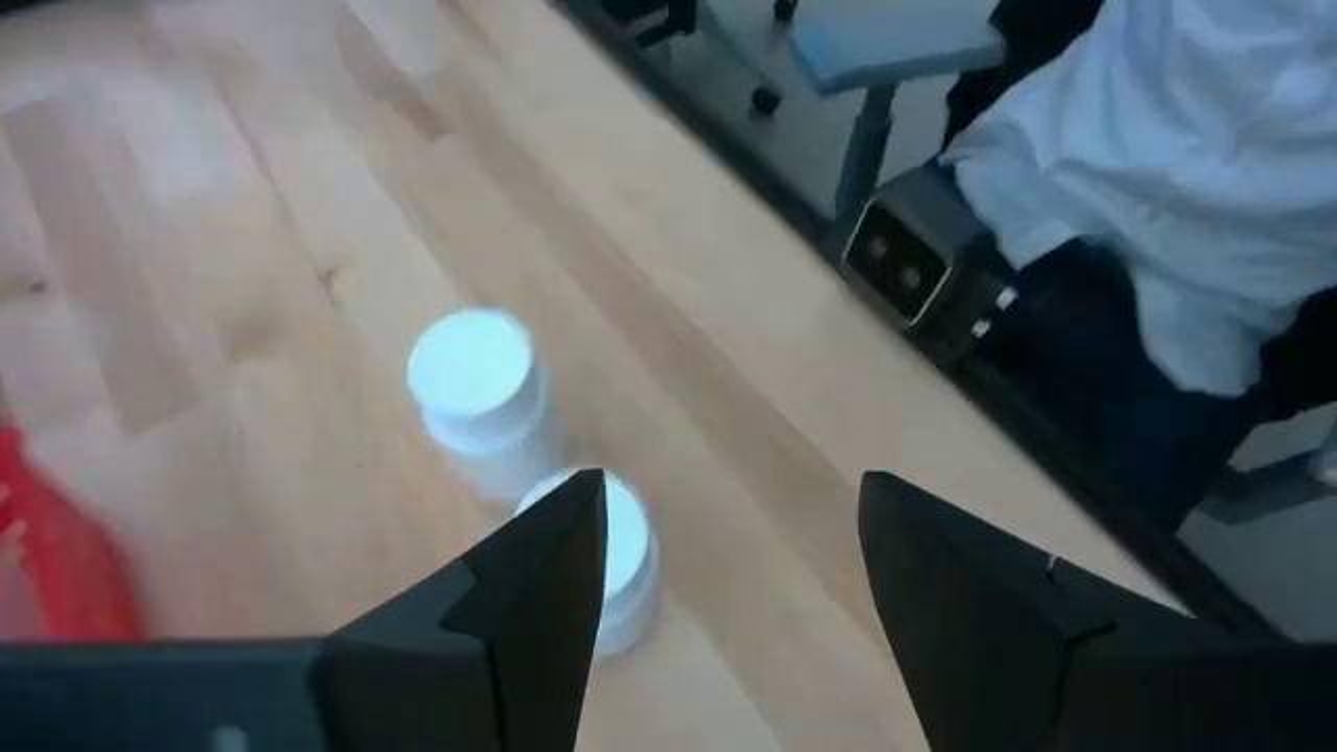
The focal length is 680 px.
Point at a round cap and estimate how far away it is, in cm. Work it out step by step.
Location: (475, 379)
Endpoints: (456, 311), (488, 438)
Size in the image = sqrt((488 - 456)**2 + (438 - 311)**2) = 131 px
Real size ~ 3.8 cm
Depth = focal length * real size / size in the image = 680 * 3.8 / 131 = 19.7 cm
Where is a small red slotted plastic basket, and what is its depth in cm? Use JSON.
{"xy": [57, 544], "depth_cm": 18.7}
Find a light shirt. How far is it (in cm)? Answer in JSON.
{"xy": [1154, 149], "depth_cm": 55.0}
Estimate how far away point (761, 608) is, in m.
0.209
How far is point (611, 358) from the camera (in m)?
0.257
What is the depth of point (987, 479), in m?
0.231
